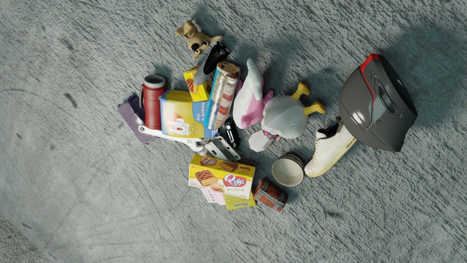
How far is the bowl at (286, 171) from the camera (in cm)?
115.7
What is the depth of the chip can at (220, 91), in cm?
109.9
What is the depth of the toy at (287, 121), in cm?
102.9
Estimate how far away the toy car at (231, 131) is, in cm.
120.4
